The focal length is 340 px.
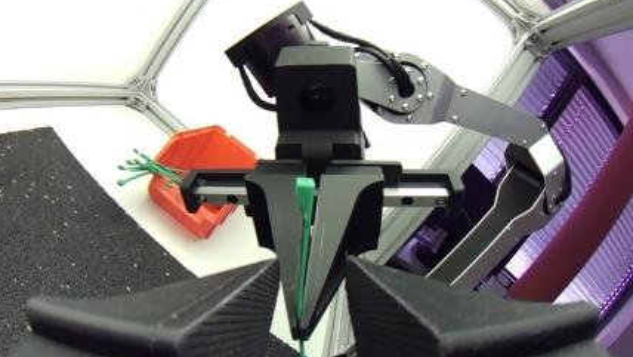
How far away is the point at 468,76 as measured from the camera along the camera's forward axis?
0.712m

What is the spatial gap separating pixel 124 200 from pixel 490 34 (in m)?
0.849

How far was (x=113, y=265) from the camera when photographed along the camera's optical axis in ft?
1.121

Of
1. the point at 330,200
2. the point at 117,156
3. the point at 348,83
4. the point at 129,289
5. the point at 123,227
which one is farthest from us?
the point at 117,156

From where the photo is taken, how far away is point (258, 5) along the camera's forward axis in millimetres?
736

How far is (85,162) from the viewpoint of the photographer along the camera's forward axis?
0.465 m

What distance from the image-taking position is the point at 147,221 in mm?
476

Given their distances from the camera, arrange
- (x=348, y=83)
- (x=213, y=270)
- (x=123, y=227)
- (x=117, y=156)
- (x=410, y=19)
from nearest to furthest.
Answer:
(x=348, y=83) < (x=123, y=227) < (x=213, y=270) < (x=117, y=156) < (x=410, y=19)

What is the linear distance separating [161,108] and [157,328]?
2.856 ft

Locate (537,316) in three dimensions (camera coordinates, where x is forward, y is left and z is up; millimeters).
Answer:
(40, -34, -21)

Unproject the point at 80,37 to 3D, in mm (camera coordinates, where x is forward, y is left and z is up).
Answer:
(505, 470, 280)

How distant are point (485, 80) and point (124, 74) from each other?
89.3 centimetres

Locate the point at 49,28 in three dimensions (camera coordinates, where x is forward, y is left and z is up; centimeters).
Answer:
(41.5, 47.8, 26.7)

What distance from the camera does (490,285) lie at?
1.754 meters

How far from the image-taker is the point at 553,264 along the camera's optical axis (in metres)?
1.760

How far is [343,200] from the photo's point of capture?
0.555 feet

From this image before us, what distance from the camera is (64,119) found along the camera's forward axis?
50.4cm

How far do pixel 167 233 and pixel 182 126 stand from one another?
1.292 ft

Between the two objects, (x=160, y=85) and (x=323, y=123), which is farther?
(x=160, y=85)

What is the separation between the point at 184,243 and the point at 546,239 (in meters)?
2.903

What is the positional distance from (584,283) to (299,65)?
3.430 metres

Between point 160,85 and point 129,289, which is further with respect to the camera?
point 160,85

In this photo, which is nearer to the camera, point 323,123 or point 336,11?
point 323,123
